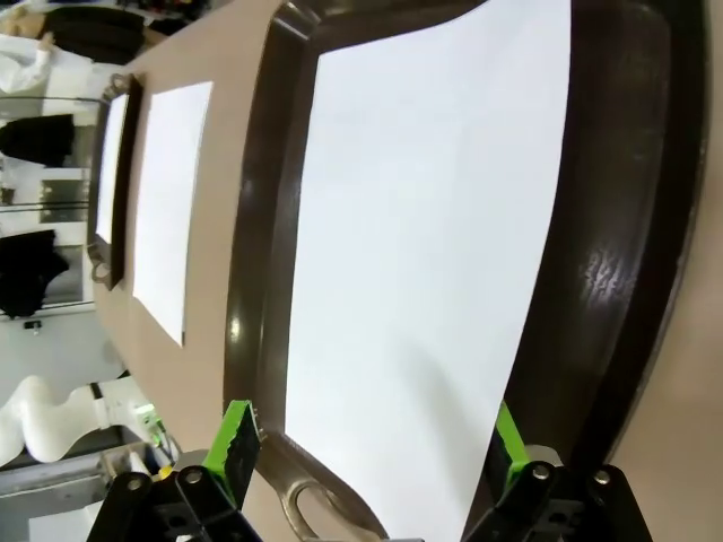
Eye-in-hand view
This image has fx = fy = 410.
The surface at column 661, row 287 has a depth from the camera of 0.13 m.
The actual distance between the surface at column 453, row 475 and the surface at column 661, row 287 is close to 0.15 m.
The camera is separated from the surface at column 58, row 165 by 3.09 m.
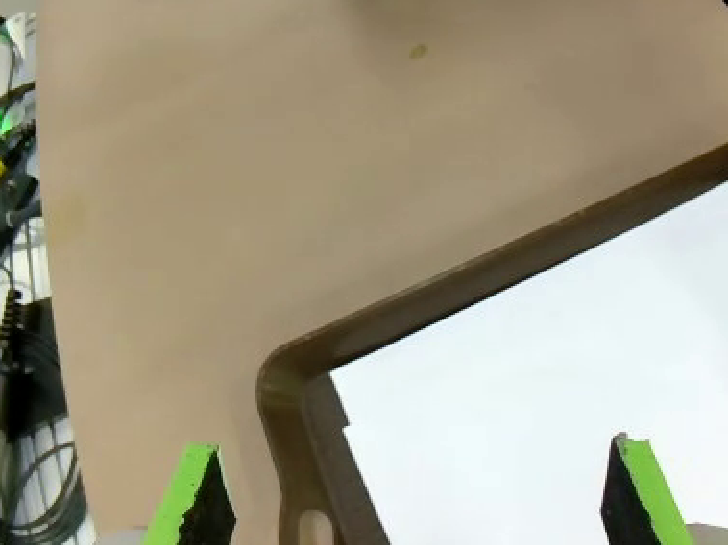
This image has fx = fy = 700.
The surface at column 231, row 204 has a depth from the camera of 0.52 m.
The actual distance between the surface at column 488, row 402 and the surface at column 231, row 204 is close to 0.25 m.
The camera is separated from the surface at column 95, row 121 by 0.60 m.
